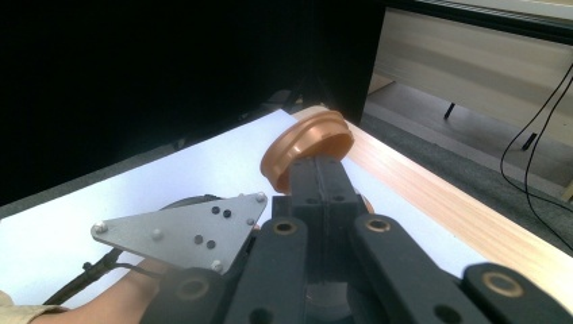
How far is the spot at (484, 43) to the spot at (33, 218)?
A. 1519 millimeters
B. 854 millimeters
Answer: A
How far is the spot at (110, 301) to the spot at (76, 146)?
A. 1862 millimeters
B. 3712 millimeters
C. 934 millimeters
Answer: C
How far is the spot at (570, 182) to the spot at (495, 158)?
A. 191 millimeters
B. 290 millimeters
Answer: B
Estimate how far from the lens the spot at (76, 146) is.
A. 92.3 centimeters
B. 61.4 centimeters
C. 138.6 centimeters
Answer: A
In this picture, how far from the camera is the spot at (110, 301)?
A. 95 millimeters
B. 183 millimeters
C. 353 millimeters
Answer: B
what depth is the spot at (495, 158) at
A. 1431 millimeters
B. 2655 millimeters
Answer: A
